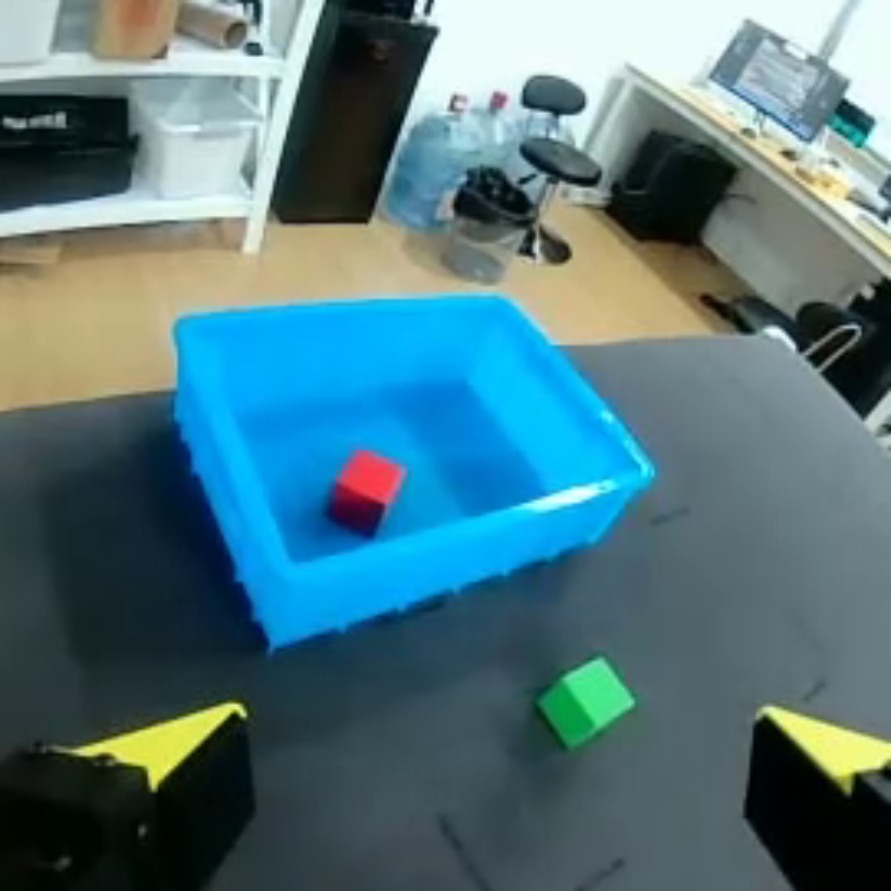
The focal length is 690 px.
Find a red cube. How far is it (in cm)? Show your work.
Position in the image: (363, 491)
Endpoints: (345, 528), (382, 455)
Apparent size = sqrt((382 - 345)^2 + (528 - 455)^2) = 82 px
Physical size: about 4.4 cm
Depth = focal length * physical size / apparent size = 690 * 4.4 / 82 = 37.0 cm
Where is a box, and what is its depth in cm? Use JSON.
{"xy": [274, 547], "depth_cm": 25.8}
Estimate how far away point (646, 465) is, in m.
0.39
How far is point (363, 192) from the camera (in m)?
2.00
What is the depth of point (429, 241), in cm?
216.1
